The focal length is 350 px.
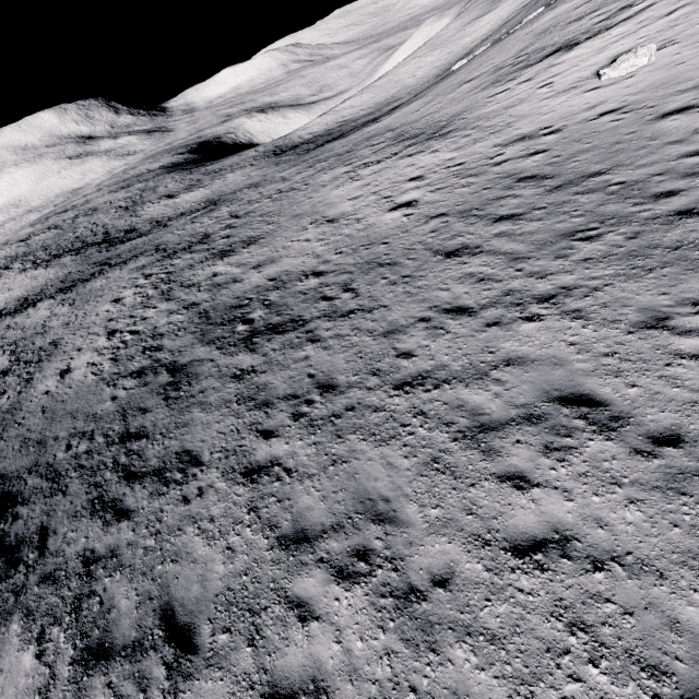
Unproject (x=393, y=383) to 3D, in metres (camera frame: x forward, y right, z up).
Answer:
(8.63, 1.09, -0.85)

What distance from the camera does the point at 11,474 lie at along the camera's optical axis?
12.0m

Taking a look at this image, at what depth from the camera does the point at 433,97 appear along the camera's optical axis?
30172 millimetres

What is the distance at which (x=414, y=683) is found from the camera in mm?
4582

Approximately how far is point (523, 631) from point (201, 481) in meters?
7.24

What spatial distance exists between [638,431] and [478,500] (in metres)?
2.81

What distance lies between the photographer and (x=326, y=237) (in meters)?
17.9

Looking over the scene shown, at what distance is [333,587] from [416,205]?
589 inches

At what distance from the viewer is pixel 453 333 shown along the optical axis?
9.06 metres

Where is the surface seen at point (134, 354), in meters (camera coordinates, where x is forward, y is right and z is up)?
(15.95, -9.79, -0.22)

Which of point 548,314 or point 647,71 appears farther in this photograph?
point 647,71

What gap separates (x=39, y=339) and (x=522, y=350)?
28079mm

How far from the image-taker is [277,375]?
10750 millimetres

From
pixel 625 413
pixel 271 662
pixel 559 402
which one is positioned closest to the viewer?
pixel 271 662

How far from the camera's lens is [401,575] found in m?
5.55

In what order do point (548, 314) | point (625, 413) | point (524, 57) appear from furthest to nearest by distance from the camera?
1. point (524, 57)
2. point (548, 314)
3. point (625, 413)

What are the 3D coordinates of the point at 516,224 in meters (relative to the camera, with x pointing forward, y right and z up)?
(11.42, 5.44, 4.09)

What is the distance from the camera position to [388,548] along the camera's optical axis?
591 centimetres

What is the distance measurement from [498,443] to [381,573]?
3045 millimetres

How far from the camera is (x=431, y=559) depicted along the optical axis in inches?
218

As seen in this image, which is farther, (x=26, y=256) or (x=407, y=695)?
(x=26, y=256)

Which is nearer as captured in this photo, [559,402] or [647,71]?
[559,402]

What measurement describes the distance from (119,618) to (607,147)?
19.0 meters
